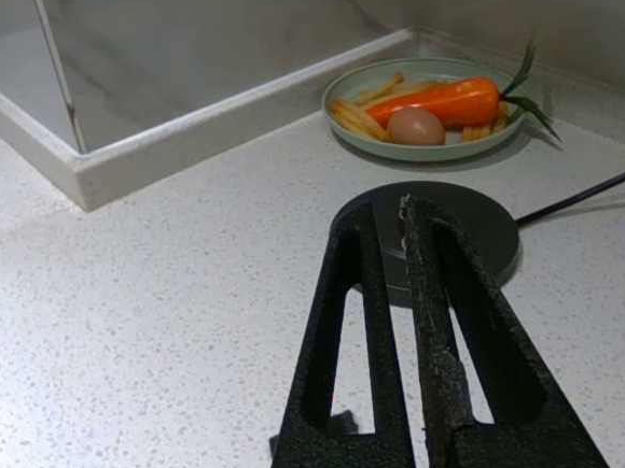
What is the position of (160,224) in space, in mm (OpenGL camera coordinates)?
(-124, 7, -577)

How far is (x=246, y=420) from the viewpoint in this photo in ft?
1.34

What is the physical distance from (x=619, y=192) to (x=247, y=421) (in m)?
0.36

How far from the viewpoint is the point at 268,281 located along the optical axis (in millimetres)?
512

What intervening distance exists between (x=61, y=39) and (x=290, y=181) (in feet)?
0.71

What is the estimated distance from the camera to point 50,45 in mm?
545

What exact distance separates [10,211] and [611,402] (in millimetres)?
503

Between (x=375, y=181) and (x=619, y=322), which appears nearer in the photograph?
(x=619, y=322)

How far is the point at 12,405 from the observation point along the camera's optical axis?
1.425ft

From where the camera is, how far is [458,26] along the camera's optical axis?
75.7 centimetres

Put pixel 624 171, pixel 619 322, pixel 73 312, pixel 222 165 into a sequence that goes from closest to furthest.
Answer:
pixel 619 322 → pixel 73 312 → pixel 624 171 → pixel 222 165

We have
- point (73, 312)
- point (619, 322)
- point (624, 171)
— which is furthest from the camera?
point (624, 171)

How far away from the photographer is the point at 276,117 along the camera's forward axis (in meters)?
0.70

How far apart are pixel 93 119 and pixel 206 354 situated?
249 mm

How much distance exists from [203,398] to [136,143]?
0.28 meters

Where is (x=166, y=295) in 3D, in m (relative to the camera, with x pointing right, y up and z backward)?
(-0.105, -0.045, -0.506)

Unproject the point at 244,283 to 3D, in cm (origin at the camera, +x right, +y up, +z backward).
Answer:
(-4.9, -3.7, -51.1)

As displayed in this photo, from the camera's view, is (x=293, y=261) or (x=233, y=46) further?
(x=233, y=46)

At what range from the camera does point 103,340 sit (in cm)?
47.3

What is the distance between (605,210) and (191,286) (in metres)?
0.33

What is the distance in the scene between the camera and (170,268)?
0.53 metres

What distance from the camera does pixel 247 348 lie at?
45.7cm

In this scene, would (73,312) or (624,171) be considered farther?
(624,171)
